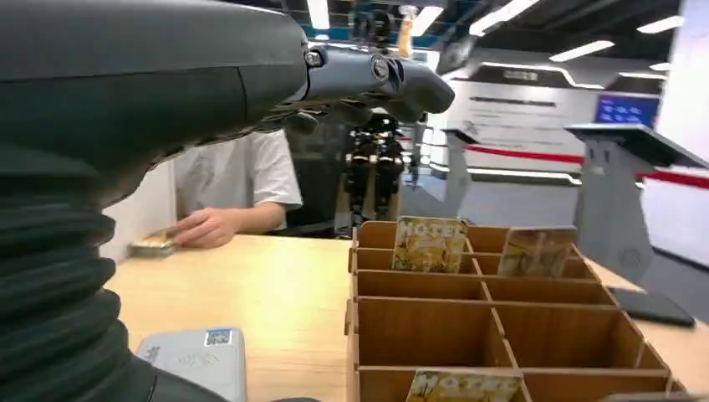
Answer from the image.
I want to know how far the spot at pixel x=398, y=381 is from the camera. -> The spot at pixel x=398, y=381 is at a depth of 0.213 metres.
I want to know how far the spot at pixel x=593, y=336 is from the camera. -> The spot at pixel x=593, y=336 is at a depth of 0.265 metres.
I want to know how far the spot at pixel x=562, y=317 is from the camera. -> The spot at pixel x=562, y=317 is at a depth of 0.261 metres.
